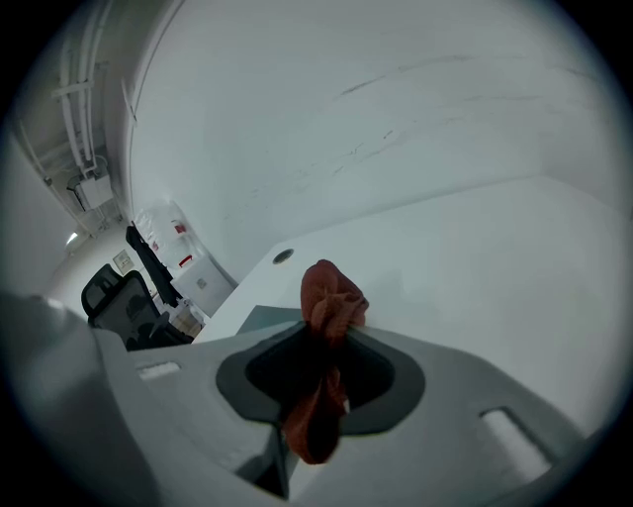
Of the spot at pixel (x=314, y=287) and the spot at pixel (x=310, y=114), the camera is farther from the spot at pixel (x=310, y=114).
Looking at the spot at pixel (x=358, y=276) and the spot at pixel (x=290, y=270), the camera sits closer to the spot at pixel (x=358, y=276).
The z-distance from the camera to the spot at pixel (x=204, y=291) is 0.843 m.
